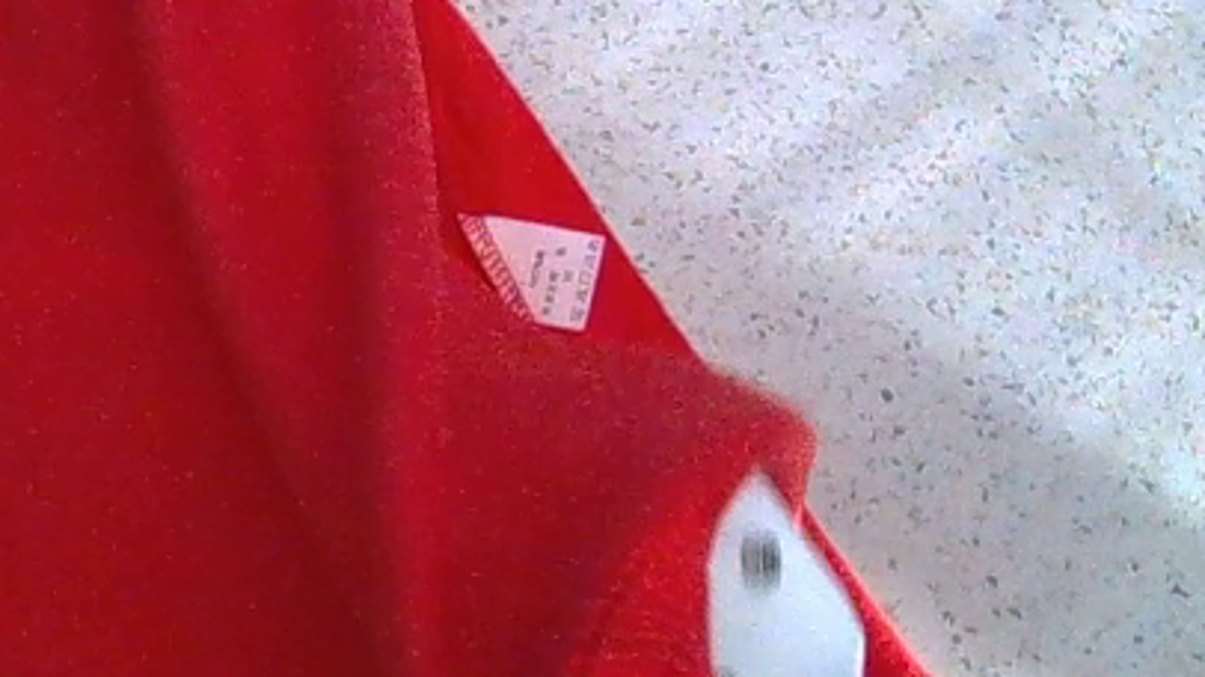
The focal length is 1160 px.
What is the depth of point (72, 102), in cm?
27.2
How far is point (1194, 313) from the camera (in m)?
0.363
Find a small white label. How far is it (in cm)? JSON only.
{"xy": [532, 271], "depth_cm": 30.0}
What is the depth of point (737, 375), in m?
0.319
